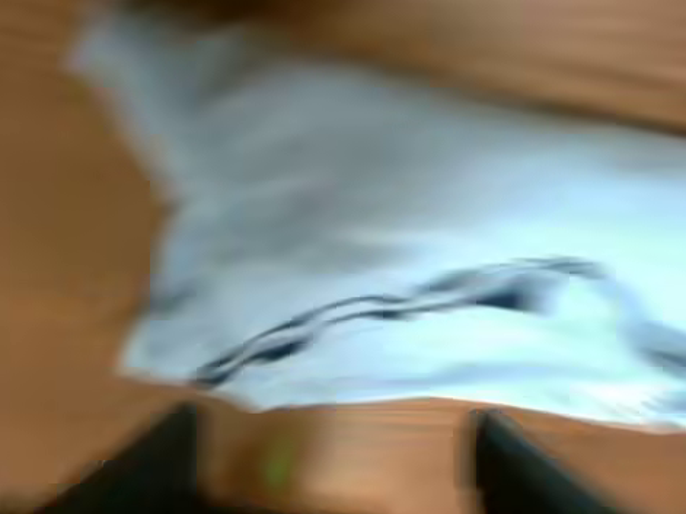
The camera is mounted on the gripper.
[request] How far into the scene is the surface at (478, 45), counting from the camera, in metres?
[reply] Approximately 0.151 m.
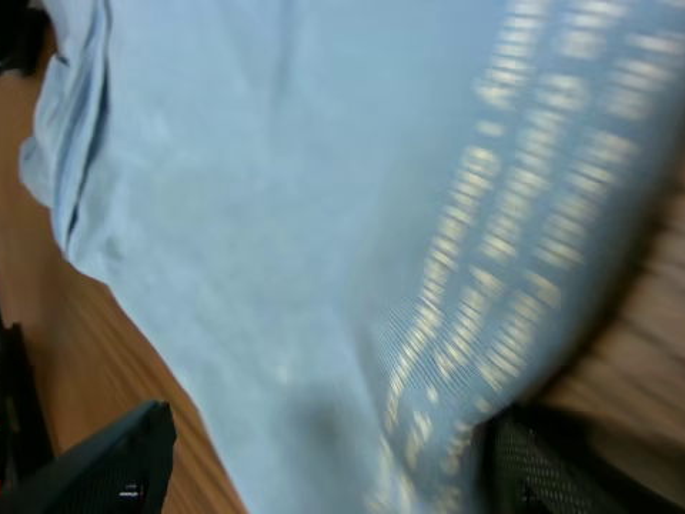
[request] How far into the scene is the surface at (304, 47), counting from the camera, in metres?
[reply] Approximately 0.130 m.
